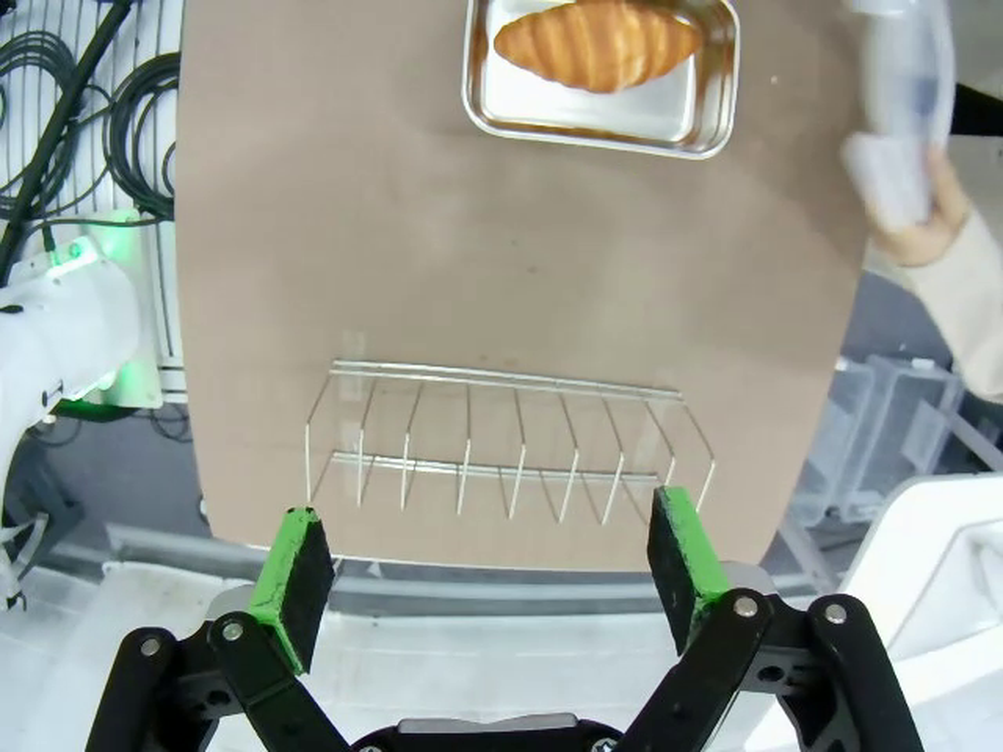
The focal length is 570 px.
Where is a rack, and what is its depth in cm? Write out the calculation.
Position in the image: (558, 442)
Opposite edges: (306, 430), (714, 460)
Apparent size = √((714 - 306)² + (460 - 430)²) = 409 px
Real size ≈ 38.0 cm
Depth = focal length · real size / apparent size = 570 · 38.0 / 409 = 53.0 cm
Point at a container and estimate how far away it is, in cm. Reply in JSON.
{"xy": [680, 113], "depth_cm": 39.0}
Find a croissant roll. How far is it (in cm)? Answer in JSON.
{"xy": [597, 46], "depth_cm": 33.0}
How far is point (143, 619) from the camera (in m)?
1.420
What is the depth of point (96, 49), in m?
0.412
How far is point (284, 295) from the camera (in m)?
0.433
